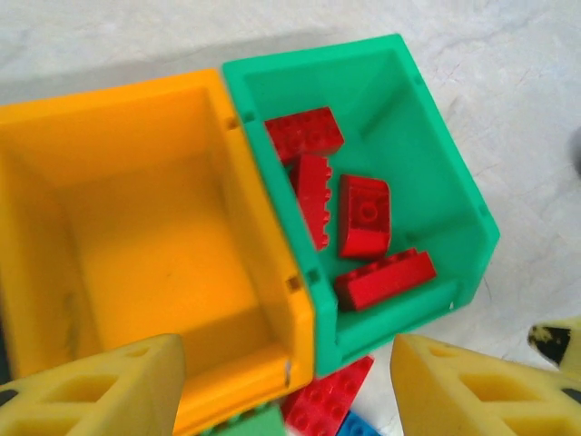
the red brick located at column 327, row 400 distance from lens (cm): 21.8
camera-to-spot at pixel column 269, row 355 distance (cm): 19.9
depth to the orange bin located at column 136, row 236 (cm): 23.2
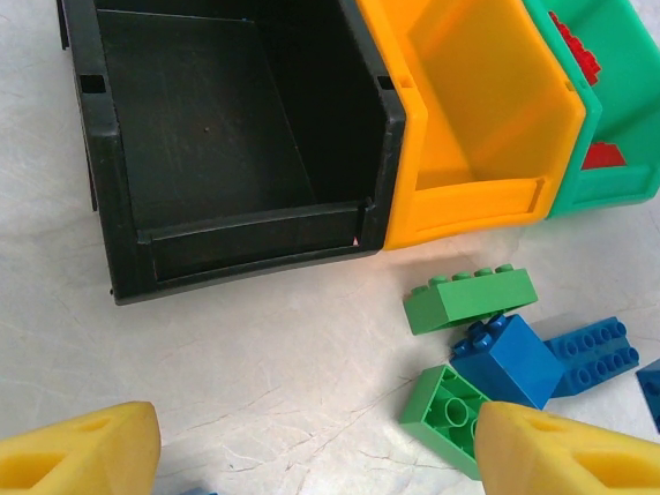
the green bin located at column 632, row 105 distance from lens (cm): 33.0
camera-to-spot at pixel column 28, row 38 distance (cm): 22.0
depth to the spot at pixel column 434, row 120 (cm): 31.5
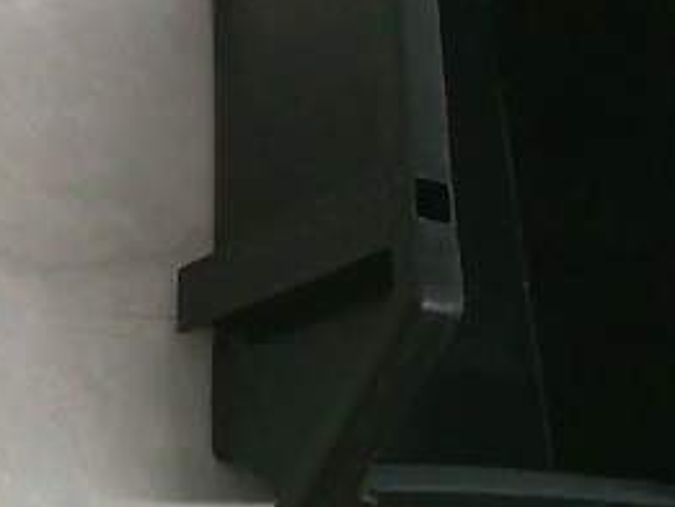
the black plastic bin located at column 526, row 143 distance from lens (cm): 29.0
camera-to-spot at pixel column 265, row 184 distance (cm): 21.3
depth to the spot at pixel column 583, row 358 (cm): 26.7
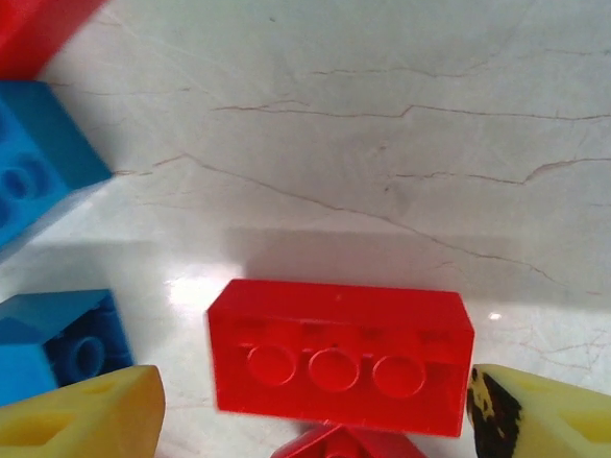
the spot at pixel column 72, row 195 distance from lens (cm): 10.8
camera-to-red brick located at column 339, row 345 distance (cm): 9.8
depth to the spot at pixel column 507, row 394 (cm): 7.5
